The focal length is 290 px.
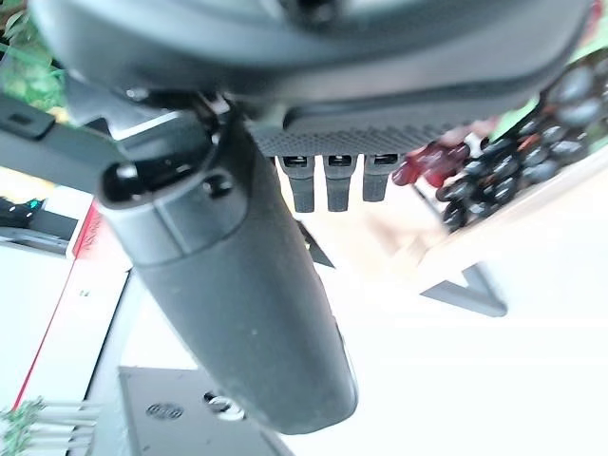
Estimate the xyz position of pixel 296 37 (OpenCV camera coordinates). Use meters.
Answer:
(-0.001, -0.028, 0.040)

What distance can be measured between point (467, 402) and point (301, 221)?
50.5cm

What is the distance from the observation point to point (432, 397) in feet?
1.887

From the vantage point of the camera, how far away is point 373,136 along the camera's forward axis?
0.250ft

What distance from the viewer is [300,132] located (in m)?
0.064

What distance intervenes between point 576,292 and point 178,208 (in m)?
0.604

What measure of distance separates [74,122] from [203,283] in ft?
0.118

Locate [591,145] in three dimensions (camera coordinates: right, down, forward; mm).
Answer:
(187, -58, 184)

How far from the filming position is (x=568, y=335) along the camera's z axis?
43.6 centimetres

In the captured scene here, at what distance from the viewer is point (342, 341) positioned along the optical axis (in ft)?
0.286

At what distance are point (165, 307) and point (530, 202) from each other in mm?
237

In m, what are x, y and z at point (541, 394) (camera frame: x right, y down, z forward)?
(0.373, 0.250, 0.443)

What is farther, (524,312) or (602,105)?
(524,312)

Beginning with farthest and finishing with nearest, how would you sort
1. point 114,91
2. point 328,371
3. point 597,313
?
point 597,313 > point 328,371 > point 114,91

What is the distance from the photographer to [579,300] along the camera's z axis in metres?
0.438

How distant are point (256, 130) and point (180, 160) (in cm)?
2.3

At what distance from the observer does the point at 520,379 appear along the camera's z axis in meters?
0.470

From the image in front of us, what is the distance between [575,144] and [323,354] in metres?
0.229

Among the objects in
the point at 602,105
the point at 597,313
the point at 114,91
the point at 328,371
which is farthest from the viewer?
the point at 597,313

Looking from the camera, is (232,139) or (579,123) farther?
(579,123)

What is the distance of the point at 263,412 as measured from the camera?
76 mm

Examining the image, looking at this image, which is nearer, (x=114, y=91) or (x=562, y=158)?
(x=114, y=91)

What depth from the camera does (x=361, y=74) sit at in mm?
45
